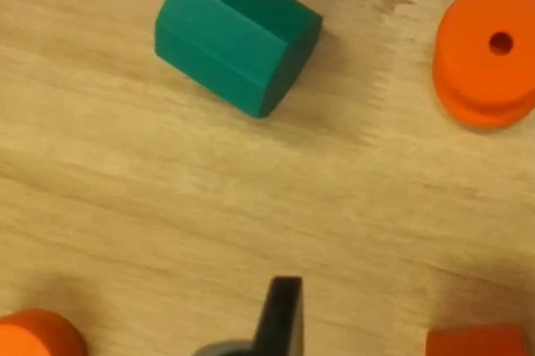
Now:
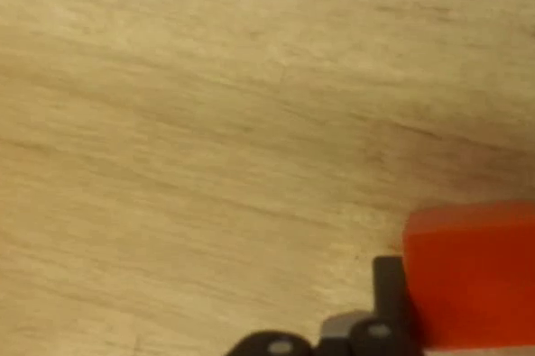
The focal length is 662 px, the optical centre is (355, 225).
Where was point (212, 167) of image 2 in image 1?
hidden
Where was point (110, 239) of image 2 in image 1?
[217, 339]
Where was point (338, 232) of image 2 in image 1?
[390, 341]
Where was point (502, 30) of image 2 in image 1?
[514, 206]
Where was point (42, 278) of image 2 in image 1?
out of view
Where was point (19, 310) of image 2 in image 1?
out of view
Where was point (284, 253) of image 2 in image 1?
[349, 354]
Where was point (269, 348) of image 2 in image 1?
on the gripper
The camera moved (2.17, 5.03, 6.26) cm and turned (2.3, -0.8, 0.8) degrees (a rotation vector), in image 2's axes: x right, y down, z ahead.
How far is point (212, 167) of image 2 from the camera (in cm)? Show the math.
Match in image 1: hidden, so can't triangulate
Estimated depth ≈ 18.0 cm
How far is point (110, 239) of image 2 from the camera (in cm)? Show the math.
Match in image 1: (217, 339)
Lens distortion: small
Without the rotation = (217, 339) rotated by (-2.3, 0.8, -0.8) degrees = (227, 368)
Shift in y = 368 − 239 = 129 px
Pixels from centre = 368 − 225 = 143 px
Depth = (focal length × move down − pixels from centre × move ahead) / shift = (662 × 5.03 − 143 × 6.26) / 129 = (3329.86 − 895.18) / 129 = 2434.68 / 129 = 18.9 cm
